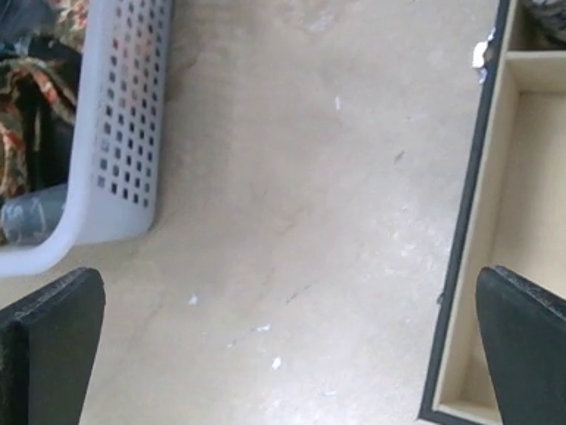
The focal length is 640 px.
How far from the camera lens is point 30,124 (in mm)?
439

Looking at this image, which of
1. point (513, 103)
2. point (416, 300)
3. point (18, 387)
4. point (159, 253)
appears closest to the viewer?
point (18, 387)

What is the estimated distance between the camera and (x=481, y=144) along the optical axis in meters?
0.286

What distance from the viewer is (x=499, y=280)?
13.4 centimetres

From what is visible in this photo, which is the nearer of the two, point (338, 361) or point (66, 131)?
point (338, 361)

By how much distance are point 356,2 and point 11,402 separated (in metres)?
0.341

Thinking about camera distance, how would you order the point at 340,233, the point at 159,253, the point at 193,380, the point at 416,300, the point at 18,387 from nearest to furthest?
the point at 18,387
the point at 416,300
the point at 340,233
the point at 193,380
the point at 159,253

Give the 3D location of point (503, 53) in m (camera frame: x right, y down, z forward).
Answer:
(0.101, -0.073, 0.289)

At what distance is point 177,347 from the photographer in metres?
0.403

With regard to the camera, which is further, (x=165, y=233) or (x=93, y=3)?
(x=165, y=233)

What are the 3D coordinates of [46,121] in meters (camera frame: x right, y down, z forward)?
(-0.162, -0.063, 0.441)

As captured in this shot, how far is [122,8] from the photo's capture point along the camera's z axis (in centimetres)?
38.4

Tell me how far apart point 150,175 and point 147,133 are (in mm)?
28

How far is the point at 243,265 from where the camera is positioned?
391 mm

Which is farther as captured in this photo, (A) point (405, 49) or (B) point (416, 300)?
(A) point (405, 49)

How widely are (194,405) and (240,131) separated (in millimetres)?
173

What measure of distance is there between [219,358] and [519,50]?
0.239 metres

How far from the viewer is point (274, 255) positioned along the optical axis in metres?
0.383

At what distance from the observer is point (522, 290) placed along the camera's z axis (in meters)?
0.122

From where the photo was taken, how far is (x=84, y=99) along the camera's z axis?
1.100 ft

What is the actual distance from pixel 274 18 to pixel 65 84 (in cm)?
14.1

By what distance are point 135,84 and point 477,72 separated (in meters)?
0.205

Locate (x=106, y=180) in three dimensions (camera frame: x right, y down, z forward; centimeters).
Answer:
(-9.9, -1.8, 35.9)
